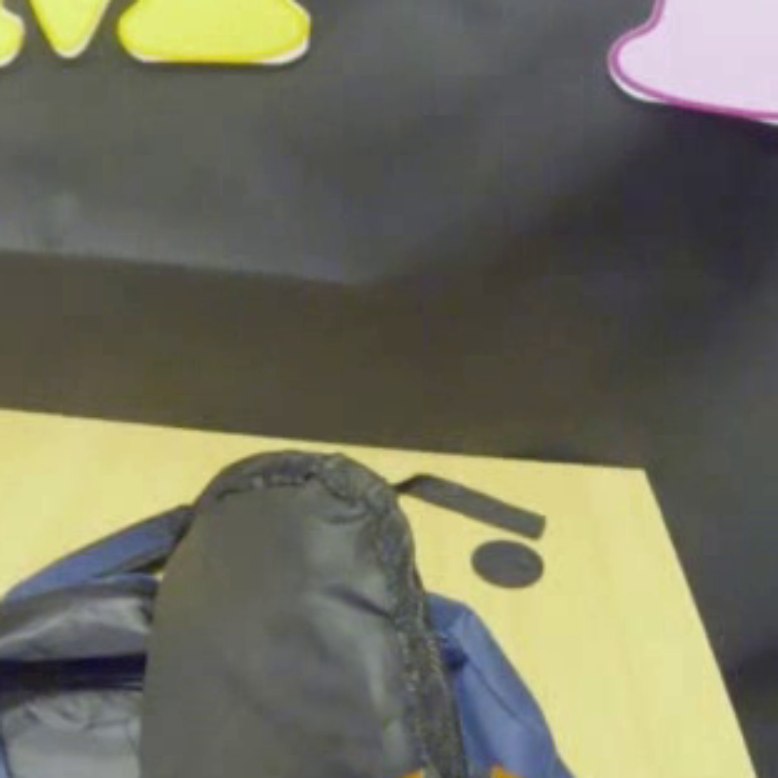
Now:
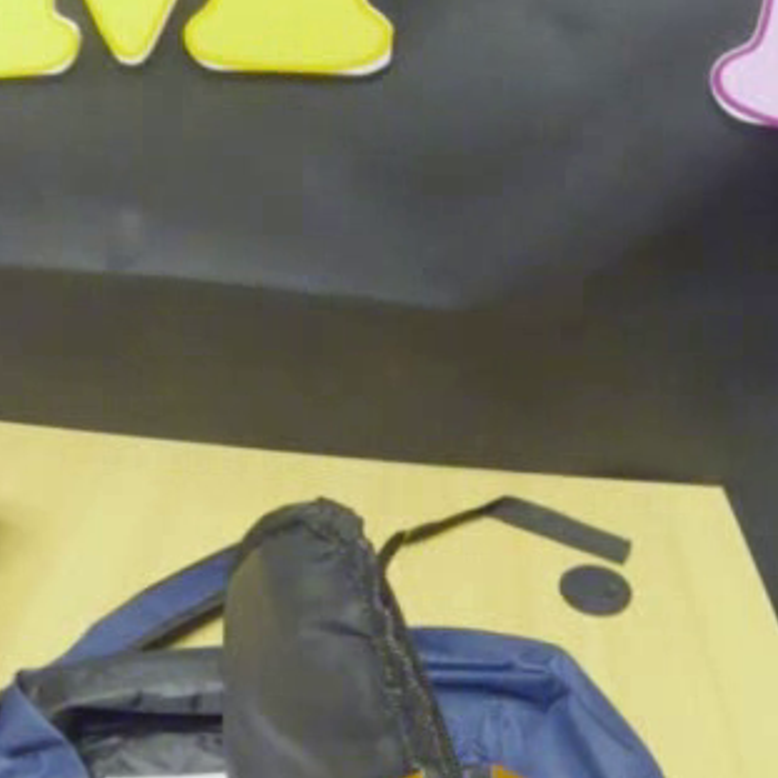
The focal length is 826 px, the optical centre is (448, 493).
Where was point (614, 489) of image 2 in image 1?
[530, 468]
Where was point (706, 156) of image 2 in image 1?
[610, 136]
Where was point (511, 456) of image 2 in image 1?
[427, 435]
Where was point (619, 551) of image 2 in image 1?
[533, 527]
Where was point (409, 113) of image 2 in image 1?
[325, 100]
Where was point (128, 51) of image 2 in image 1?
[67, 44]
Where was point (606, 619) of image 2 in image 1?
[517, 591]
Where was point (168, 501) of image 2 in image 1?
[96, 474]
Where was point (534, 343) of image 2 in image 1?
[446, 322]
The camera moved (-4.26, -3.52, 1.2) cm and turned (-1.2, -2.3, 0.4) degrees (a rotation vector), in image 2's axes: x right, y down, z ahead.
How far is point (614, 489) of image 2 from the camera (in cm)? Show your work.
Match in image 1: (530, 468)
Lens distortion: small
Without the rotation = (530, 468) rotated by (1.2, 2.3, -0.4) degrees = (563, 450)
Shift in x = 563 - 614 = -51 px
Pixels from centre = 563 - 448 = 115 px
Depth = (focal length × move right - pixels from centre × move ahead) / shift = (826 × (-4.26) - 115 × 1.2) / (-51) = (-3518.76 - 138) / (-51) = -3656.76 / (-51) = 71.7 cm
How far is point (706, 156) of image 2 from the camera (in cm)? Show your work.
Match in image 1: (610, 136)
Lens distortion: too large to triangulate
Depth ≈ 49.1 cm
